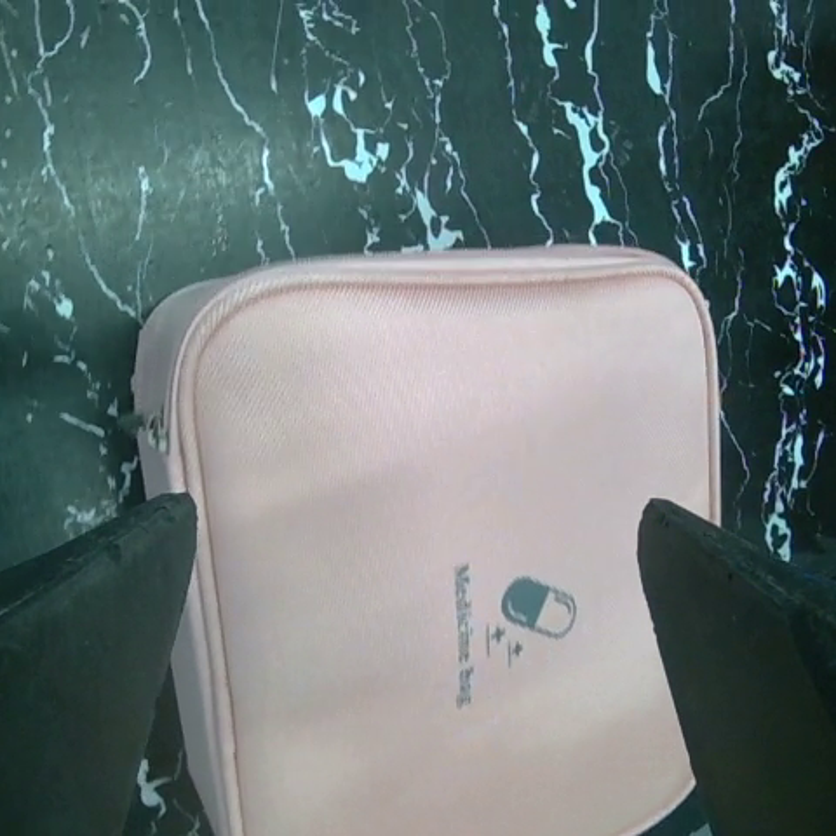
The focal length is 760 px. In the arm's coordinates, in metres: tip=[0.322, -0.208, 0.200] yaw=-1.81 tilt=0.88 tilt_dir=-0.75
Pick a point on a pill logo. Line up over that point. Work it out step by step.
Pill logo: at (537, 610)
Spot straight below the gripper: (271, 450)
Error right in the image ≈ 0.098 m
Error up in the image ≈ -0.068 m
Image right, in the arm's axes = (cos(yaw), sin(yaw)) = (cos(-1.81), sin(-1.81)) = (-0.237, -0.972)
Image up, in the arm's axes = (-sin(yaw), cos(yaw)) = (0.972, -0.237)
Move = error right * image right + error up * image up = 0.098 * (-0.237, -0.972) + (-0.068) * (0.972, -0.237) = (-0.089, -0.079) m
New position = tip + move = (0.322, -0.208) + (-0.089, -0.079) = (0.233, -0.287) m
Length of the move = sqrt((-0.089)^2 + (-0.079)^2) = 0.119 m
Lined up before moving (within 0.02 m)? 0.119 >= 0.02, so no
